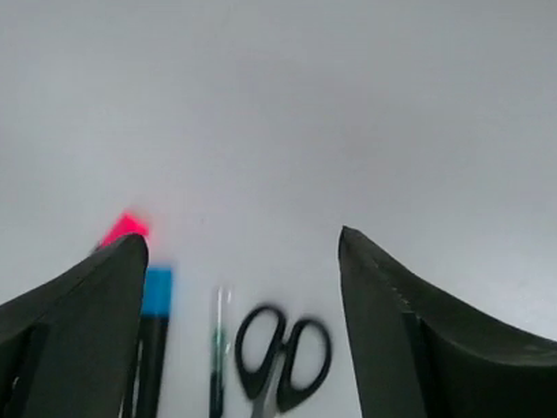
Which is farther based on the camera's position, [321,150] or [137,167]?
[137,167]

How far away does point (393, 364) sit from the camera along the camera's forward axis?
90mm

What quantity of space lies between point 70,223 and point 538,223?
0.344 meters

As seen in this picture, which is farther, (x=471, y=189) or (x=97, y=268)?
(x=471, y=189)

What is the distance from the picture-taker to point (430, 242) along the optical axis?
36.1cm

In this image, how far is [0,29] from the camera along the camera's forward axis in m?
0.525

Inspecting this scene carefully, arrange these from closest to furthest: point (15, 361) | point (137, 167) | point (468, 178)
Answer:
point (15, 361) → point (468, 178) → point (137, 167)

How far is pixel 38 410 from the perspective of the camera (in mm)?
79

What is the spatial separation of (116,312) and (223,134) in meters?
0.317

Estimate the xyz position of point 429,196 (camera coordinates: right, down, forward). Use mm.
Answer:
(102, -9, 370)

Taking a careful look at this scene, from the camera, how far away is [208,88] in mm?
441

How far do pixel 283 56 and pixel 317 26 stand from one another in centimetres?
3.8

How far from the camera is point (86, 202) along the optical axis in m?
0.434

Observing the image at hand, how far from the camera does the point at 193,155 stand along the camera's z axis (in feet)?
1.393

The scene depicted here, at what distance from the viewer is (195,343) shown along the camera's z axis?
376 millimetres

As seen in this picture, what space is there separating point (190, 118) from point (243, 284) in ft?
0.479

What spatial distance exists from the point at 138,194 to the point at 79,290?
33.5 cm

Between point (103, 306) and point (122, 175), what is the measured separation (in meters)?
0.342

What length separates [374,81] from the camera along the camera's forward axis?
407 millimetres

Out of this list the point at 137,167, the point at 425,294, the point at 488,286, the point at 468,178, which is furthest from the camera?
the point at 137,167

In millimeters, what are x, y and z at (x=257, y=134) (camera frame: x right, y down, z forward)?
(-17, -58, 417)

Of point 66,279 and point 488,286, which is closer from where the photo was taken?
point 66,279

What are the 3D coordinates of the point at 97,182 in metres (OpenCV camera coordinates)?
(-0.149, -0.022, 0.438)
